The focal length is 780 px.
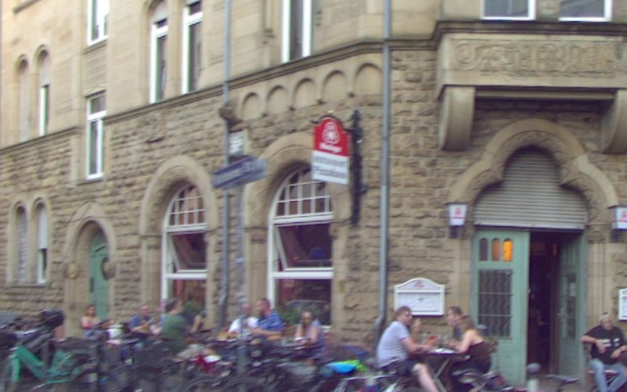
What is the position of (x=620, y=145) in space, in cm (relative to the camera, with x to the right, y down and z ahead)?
(464, -72, 1190)

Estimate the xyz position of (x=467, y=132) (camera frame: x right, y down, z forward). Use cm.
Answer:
(231, -89, 1180)

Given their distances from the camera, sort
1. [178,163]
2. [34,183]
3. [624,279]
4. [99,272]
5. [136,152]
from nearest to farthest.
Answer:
[624,279] → [178,163] → [136,152] → [99,272] → [34,183]

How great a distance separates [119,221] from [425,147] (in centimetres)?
824

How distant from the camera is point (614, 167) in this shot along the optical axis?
1202 cm

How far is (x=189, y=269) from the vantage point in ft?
54.5

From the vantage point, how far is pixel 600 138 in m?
12.0

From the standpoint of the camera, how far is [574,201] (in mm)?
12262

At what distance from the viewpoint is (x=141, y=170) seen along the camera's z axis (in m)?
17.0

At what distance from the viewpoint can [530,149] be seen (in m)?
12.4

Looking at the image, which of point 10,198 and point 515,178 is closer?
point 515,178

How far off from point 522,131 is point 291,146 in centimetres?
390

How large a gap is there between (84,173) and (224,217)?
5944 mm

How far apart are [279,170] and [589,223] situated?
531 cm

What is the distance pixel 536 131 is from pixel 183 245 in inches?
325

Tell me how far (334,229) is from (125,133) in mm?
6917

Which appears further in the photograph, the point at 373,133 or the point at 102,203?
the point at 102,203

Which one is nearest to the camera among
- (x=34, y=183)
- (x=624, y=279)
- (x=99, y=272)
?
(x=624, y=279)

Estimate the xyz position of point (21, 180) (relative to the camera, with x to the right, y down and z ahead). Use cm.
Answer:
(-794, -38, 2139)

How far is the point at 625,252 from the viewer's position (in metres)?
11.8

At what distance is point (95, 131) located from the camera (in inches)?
775

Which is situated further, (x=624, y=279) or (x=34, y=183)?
(x=34, y=183)

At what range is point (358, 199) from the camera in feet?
40.5
